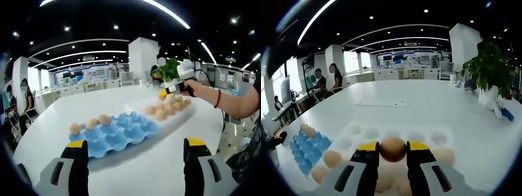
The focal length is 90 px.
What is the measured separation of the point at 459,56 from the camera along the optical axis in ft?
6.997

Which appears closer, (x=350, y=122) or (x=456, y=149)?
(x=456, y=149)

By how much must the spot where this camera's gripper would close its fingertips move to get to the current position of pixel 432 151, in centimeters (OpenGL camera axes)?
(6.8, -4.3, -0.9)

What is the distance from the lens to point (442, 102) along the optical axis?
37.6cm

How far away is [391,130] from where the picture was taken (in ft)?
0.695

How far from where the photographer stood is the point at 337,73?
1862mm

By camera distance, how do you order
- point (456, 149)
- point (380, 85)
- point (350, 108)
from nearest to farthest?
1. point (456, 149)
2. point (350, 108)
3. point (380, 85)

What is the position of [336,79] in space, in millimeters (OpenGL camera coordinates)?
(-1454, 566, -1833)

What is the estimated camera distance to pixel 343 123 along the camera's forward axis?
301 mm

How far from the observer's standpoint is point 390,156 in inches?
3.60

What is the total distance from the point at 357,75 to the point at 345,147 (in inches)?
131.75

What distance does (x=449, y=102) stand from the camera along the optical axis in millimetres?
373

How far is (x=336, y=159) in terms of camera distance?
0.371 feet

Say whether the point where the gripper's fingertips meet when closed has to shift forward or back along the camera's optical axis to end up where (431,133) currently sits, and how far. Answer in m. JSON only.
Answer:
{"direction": "forward", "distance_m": 0.054}

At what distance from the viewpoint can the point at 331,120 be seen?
32.4 centimetres

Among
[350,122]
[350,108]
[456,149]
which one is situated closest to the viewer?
[456,149]

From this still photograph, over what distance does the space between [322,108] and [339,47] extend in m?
4.862

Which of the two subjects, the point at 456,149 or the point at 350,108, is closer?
the point at 456,149

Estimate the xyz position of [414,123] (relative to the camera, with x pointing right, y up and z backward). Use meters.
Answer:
(0.071, -0.075, -0.272)

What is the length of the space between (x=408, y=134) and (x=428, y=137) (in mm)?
47

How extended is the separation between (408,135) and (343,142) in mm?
162

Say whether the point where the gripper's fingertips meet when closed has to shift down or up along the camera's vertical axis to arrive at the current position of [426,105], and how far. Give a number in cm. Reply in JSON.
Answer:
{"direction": "up", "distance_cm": 3.6}

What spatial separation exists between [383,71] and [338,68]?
9.645 feet

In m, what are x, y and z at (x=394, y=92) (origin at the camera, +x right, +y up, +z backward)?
(0.014, 0.059, -0.573)

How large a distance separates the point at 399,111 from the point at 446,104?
0.234 meters

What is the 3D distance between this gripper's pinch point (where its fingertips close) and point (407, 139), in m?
0.062

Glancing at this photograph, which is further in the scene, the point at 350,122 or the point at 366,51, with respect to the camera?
the point at 366,51
